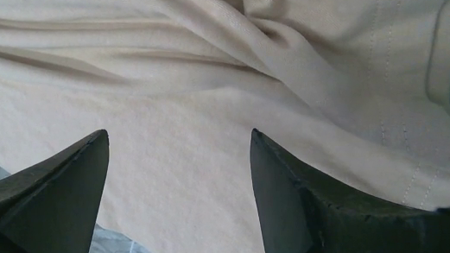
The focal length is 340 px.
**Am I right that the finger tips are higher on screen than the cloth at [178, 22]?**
no

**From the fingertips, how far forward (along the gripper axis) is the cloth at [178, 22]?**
6.7 centimetres

